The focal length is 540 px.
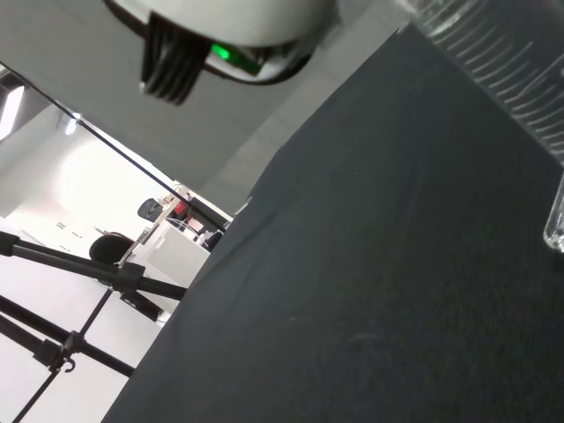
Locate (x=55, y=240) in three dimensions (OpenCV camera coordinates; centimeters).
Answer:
(-278.6, 34.0, 661.7)

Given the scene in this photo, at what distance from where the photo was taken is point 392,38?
2.350 feet

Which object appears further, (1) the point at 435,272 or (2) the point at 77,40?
(2) the point at 77,40

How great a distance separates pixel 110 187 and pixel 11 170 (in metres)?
1.153

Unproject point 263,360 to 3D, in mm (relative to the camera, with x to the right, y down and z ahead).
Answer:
(-12, 86, 312)

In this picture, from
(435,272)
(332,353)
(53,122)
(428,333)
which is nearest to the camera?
(428,333)

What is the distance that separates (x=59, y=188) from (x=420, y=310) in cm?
716.1

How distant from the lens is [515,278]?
0.173 meters

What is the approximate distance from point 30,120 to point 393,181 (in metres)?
6.707

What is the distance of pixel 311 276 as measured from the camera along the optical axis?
1.116ft

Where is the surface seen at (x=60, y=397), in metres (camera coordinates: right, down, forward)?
(-0.828, 0.688, 2.009)

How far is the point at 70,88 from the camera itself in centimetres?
210.9

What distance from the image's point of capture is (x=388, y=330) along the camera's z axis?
0.216 meters

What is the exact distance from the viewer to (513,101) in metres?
0.136

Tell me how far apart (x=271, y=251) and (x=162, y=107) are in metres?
1.708

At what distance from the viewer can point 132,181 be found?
23.358 ft

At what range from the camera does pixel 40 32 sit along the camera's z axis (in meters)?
1.945

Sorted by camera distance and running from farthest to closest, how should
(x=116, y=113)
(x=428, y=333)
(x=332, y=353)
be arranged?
(x=116, y=113), (x=332, y=353), (x=428, y=333)

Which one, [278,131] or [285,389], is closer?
[285,389]

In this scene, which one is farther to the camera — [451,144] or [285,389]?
[451,144]

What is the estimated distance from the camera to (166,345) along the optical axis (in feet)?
1.944

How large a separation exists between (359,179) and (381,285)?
0.158 m

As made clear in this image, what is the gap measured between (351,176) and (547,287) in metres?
0.267
